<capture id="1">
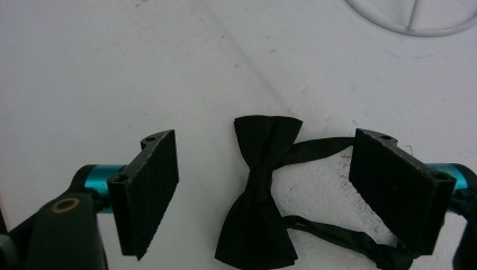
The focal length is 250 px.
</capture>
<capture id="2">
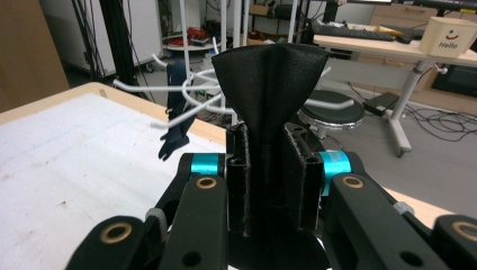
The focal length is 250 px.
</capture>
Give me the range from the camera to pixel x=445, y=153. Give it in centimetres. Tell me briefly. I'd estimate 156.9 cm.
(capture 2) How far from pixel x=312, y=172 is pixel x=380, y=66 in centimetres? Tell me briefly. About 186.2 cm apart.
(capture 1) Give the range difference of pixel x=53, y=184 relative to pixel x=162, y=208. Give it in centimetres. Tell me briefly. Around 8.0 cm, I think.
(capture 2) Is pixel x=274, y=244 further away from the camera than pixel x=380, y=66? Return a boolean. False
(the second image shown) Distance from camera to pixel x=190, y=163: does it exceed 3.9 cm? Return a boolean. True
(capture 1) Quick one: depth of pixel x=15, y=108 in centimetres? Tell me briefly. About 18.8 cm from the camera.
